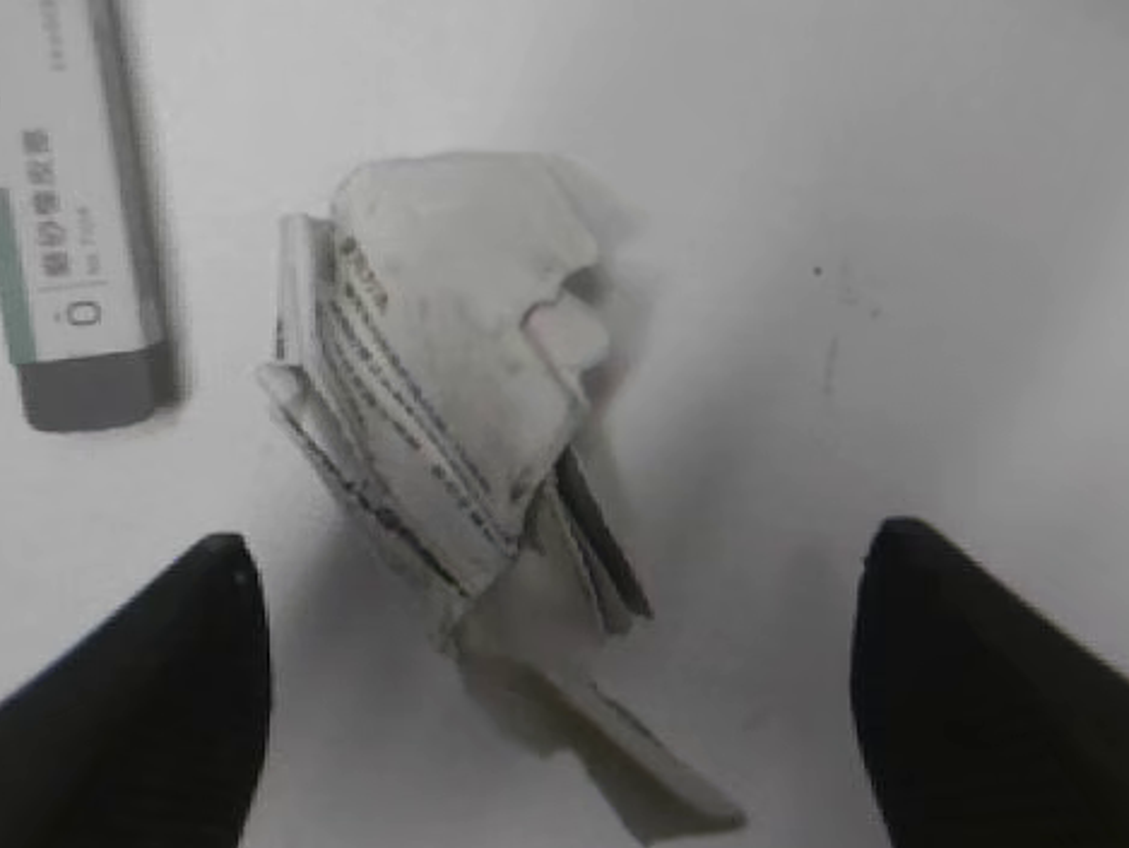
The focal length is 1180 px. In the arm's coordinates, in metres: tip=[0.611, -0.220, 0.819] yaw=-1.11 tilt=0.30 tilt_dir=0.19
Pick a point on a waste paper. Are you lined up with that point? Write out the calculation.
Waste paper: pixel (470, 446)
Where the gripper would land: (547, 546)
Offset right in the image ≈ -0.010 m
Offset up in the image ≈ 0.014 m
Image right, in the arm's axes = (cos(yaw), sin(yaw)) = (cos(-1.11), sin(-1.11)) = (0.445, -0.896)
Image up, in the arm's axes = (-sin(yaw), cos(yaw)) = (0.896, 0.445)
Move = offset right × image right + offset up × image up = -0.010 × (0.445, -0.896) + 0.014 × (0.896, 0.445) = (0.008, 0.015) m
New position = tip + move = (0.611, -0.220) + (0.008, 0.015) = (0.619, -0.205) m
Distance to move = √(0.008² + 0.015²) = 0.017 m
Lined up (within 0.02 m)? 0.017 < 0.02, so yes
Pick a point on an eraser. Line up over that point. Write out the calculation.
Eraser: pixel (49, 290)
Where the gripper would land: (547, 546)
Offset right in the image ≈ -0.057 m
Offset up in the image ≈ 0.033 m
Image right, in the arm's axes = (cos(yaw), sin(yaw)) = (cos(-1.11), sin(-1.11)) = (0.445, -0.896)
Image up, in the arm's axes = (-sin(yaw), cos(yaw)) = (0.896, 0.445)
Move = offset right × image right + offset up × image up = -0.057 × (0.445, -0.896) + 0.033 × (0.896, 0.445) = (0.004, 0.066) m
New position = tip + move = (0.611, -0.220) + (0.004, 0.066) = (0.615, -0.154) m
Distance to move = √(0.004² + 0.066²) = 0.066 m
Lined up before moving (within 0.02 m)? 0.066 ≥ 0.02, so no
